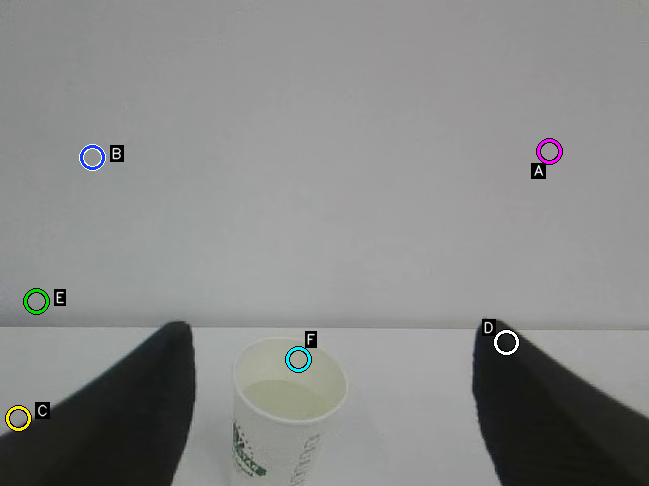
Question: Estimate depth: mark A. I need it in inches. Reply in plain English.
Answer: Its depth is about 21.9in.

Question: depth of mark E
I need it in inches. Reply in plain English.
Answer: The depth is 20.9in.

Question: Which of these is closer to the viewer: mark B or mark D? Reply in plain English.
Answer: Mark D is closer to the camera.

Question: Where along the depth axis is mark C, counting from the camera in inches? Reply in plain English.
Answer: It's 15.6in away.

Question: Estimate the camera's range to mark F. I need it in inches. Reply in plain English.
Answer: Roughly 14.6in from the viewpoint.

